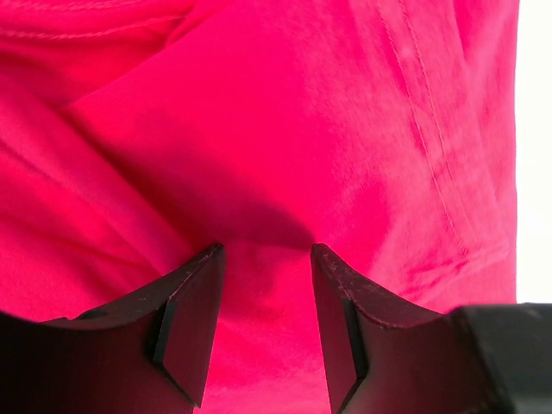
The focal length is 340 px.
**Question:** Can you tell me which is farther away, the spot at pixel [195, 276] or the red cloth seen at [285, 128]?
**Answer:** the red cloth seen at [285, 128]

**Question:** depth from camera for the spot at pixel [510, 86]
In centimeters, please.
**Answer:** 15.2 centimeters

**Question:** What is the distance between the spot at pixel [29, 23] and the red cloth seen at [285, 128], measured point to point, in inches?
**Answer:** 3.4 inches

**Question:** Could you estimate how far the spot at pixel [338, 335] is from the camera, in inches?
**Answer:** 3.6 inches

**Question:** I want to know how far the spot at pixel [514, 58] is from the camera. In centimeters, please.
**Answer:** 14.7 centimeters

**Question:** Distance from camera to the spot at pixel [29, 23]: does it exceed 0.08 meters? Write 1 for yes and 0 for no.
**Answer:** 1

